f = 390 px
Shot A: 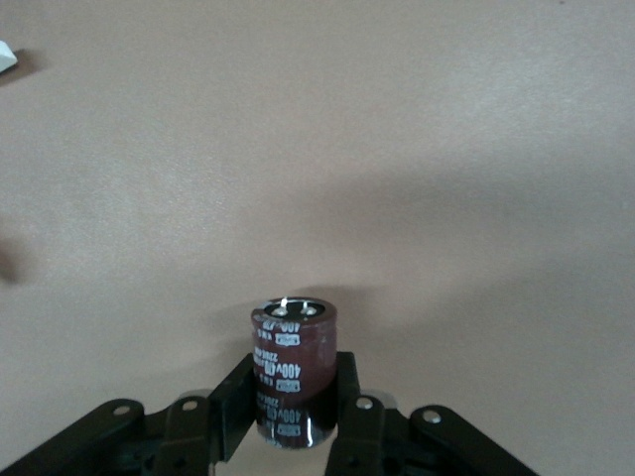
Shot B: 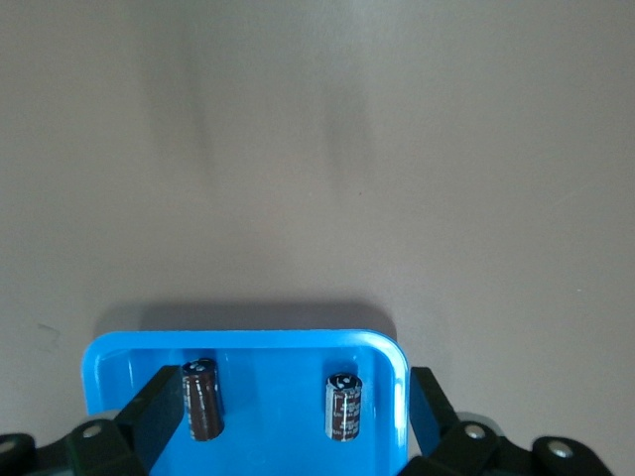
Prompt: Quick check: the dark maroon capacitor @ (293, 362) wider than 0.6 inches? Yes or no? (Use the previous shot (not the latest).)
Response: Yes.

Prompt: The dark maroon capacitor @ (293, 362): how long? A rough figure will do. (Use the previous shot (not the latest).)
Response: Looks like 2 inches.

